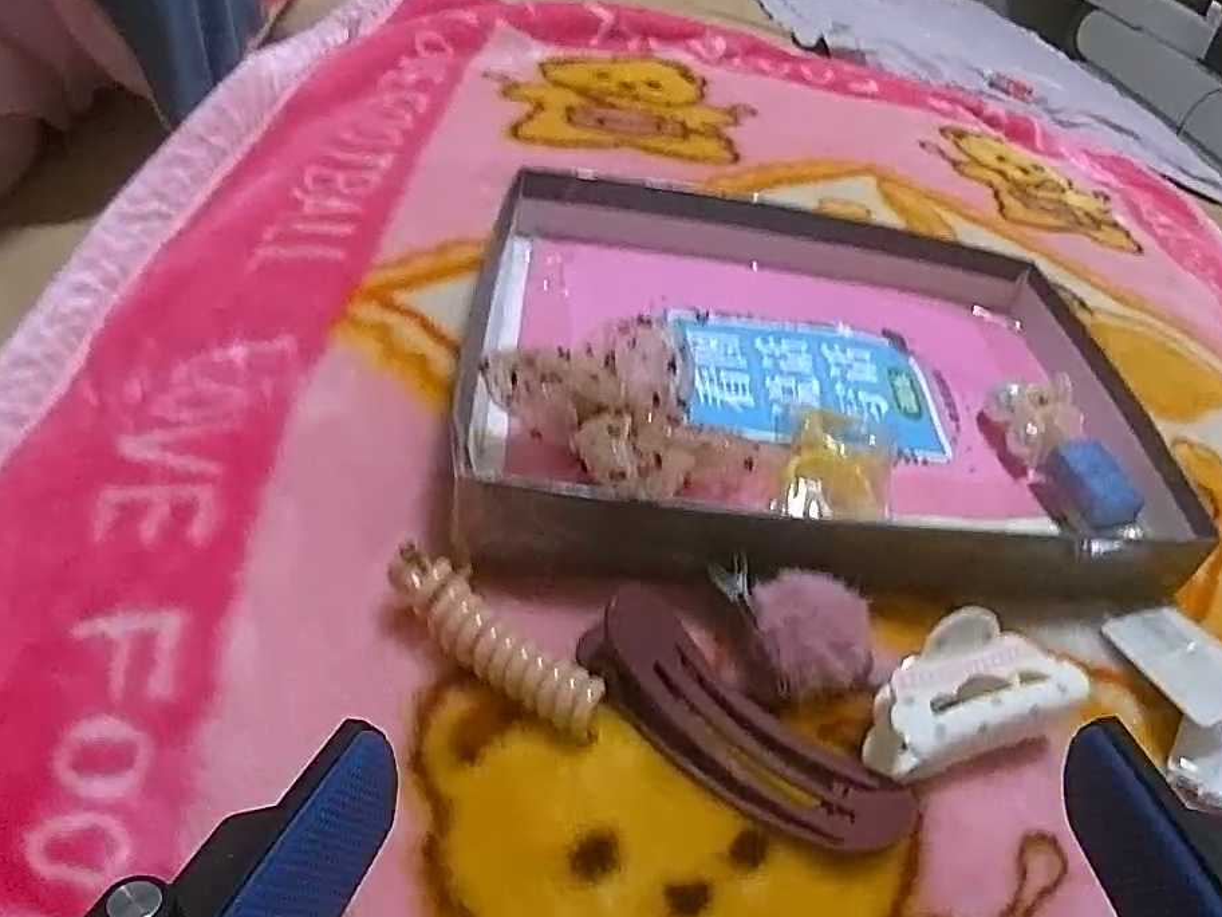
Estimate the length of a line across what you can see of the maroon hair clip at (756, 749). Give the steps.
Real size ≈ 9.9 cm
Opposite edges: (598, 627), (884, 848)
Size in the image = √((884 - 598)² + (848 - 627)²) = 361 px
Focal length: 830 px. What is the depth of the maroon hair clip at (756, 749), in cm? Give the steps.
Depth = focal length × real size / size in the image = 830 × 9.9 / 361 = 22.8 cm
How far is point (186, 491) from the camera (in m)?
0.241
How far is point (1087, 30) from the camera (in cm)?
208.0
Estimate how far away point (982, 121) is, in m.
0.767
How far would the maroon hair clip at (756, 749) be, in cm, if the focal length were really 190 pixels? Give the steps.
Depth = focal length × real size / size in the image = 190 × 9.9 / 361 = 5.2 cm
